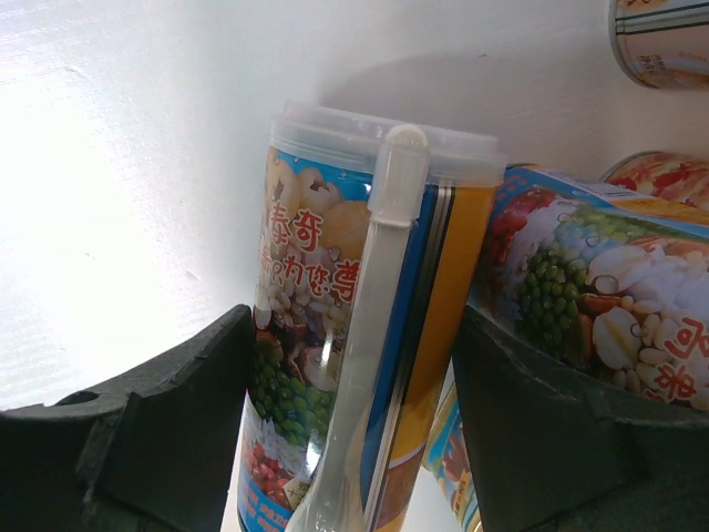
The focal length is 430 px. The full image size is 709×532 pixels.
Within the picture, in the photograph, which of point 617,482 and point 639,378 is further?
point 639,378

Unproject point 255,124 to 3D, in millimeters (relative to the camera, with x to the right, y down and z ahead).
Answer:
(-34, -47, 144)

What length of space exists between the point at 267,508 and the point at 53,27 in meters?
0.149

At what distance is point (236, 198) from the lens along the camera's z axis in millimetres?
151

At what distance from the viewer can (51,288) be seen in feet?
0.477

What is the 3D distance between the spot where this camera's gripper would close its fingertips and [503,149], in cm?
8.9

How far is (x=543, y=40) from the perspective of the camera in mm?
159

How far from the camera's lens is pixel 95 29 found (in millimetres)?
123

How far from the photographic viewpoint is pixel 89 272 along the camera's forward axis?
0.147m

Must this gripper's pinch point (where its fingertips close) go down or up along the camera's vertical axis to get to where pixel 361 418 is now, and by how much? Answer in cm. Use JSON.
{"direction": "down", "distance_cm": 1.9}

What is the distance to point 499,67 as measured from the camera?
15.8 centimetres

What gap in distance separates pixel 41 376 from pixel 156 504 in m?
0.117

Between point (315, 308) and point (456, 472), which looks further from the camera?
point (456, 472)

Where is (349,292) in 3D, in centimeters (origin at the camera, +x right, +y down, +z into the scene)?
(-0.2, 0.6, 9.9)

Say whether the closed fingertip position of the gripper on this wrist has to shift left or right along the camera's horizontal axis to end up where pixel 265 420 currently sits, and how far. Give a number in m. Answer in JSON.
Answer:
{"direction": "left", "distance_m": 0.023}

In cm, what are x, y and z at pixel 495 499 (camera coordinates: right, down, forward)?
(3.1, 5.2, 9.6)

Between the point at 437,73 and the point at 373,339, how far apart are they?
0.344ft

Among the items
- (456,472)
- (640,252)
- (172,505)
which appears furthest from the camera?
(456,472)

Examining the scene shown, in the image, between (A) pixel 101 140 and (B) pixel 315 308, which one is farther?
(A) pixel 101 140

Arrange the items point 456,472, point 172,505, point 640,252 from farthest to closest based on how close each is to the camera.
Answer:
point 456,472, point 640,252, point 172,505

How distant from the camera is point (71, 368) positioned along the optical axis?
15.7 cm

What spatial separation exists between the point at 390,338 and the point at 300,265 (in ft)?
0.088

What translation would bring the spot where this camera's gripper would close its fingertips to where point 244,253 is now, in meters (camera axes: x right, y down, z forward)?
(-0.040, -0.021, 0.009)

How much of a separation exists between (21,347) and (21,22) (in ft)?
0.340

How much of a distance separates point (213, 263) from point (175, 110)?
5.3 centimetres

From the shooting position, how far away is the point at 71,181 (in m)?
0.135

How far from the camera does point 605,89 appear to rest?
173 mm
